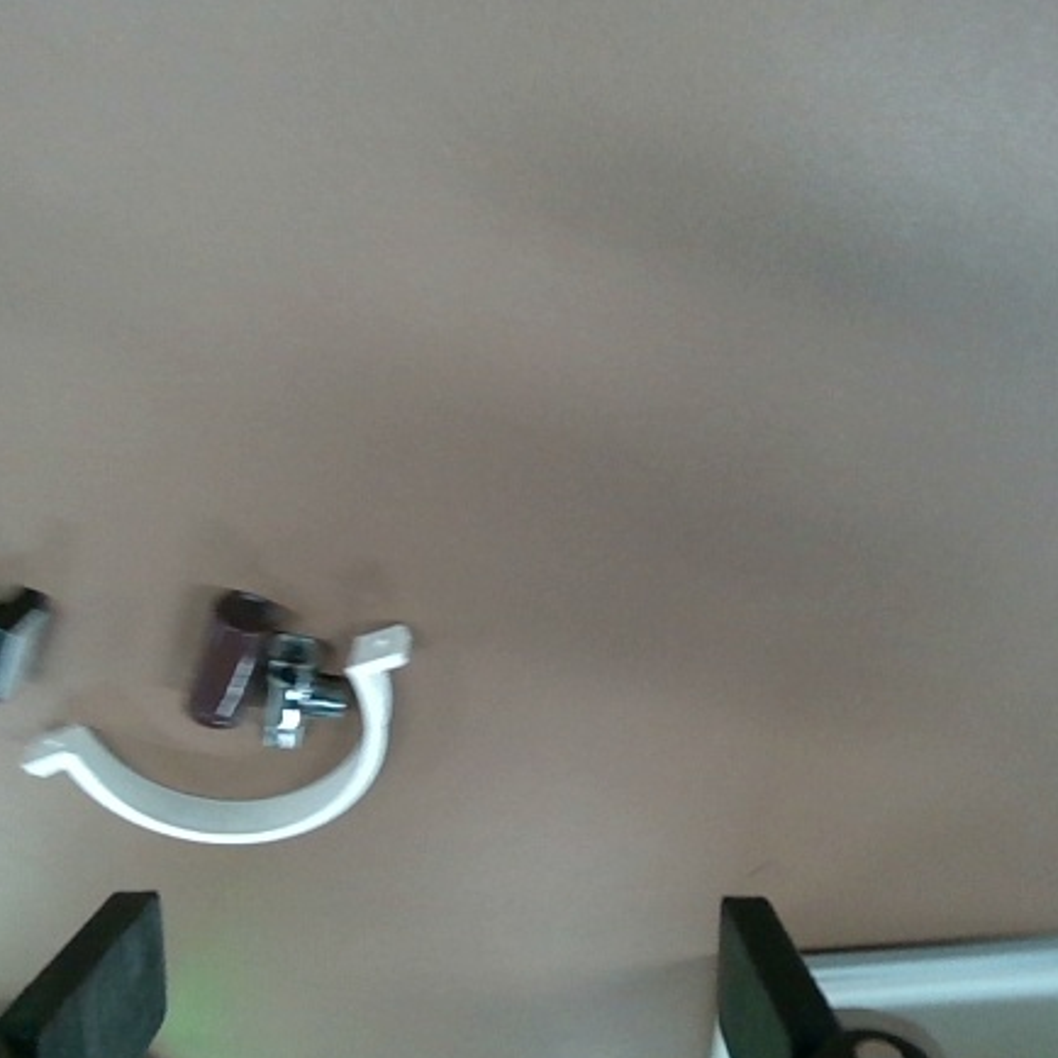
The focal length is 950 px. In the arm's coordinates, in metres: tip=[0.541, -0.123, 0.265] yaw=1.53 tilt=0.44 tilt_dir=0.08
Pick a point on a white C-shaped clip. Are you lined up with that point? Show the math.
White C-shaped clip: pixel (176, 813)
Going straight down, the gripper lands at: (434, 420)
Offset right in the image ~ -0.147 m
Offset up in the image ~ -0.208 m
Image right, in the arm's axes = (cos(yaw), sin(yaw)) = (cos(1.53), sin(1.53)) = (0.041, 0.999)
Image up, in the arm's axes = (-sin(yaw), cos(yaw)) = (-0.999, 0.041)
Move = offset right * image right + offset up * image up = -0.147 * (0.041, 0.999) + (-0.208) * (-0.999, 0.041) = (0.202, -0.155) m
Target = tip + move = (0.541, -0.123) + (0.202, -0.155) = (0.743, -0.278) m
Length of the move = sqrt(0.202**2 + (-0.155)**2) = 0.255 m
Lined up (within 0.02 m)? 0.255 >= 0.02, so no
